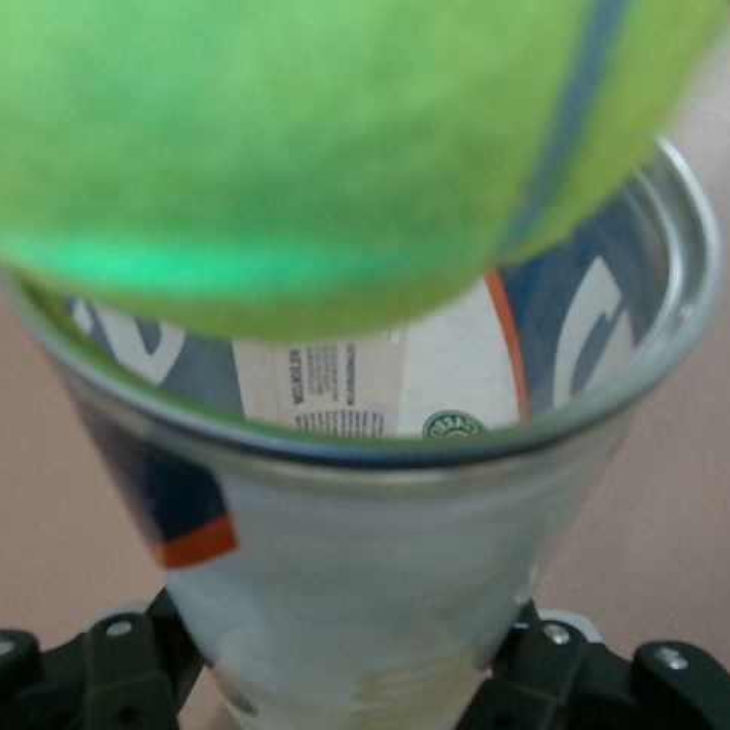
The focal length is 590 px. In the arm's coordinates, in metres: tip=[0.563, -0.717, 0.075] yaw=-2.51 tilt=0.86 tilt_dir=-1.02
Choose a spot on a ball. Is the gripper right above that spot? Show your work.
Ball: pixel (309, 151)
Going straight down, the gripper lands at: (354, 594)
Offset right in the image ≈ -0.014 m
Offset up in the image ≈ 0.027 m
Image right, in the arm's axes = (cos(yaw), sin(yaw)) = (cos(-2.51), sin(-2.51)) = (-0.807, -0.590)
Image up, in the arm's axes = (-sin(yaw), cos(yaw)) = (0.590, -0.807)
Move = offset right × image right + offset up × image up = -0.014 × (-0.807, -0.590) + 0.027 × (0.590, -0.807) = (0.027, -0.014) m
New position = tip + move = (0.563, -0.717) + (0.027, -0.014) = (0.590, -0.731) m
Length of the move = √(0.027² + (-0.014)²) = 0.030 m
Lined up (within 0.02 m)? 0.030 ≥ 0.02, so no
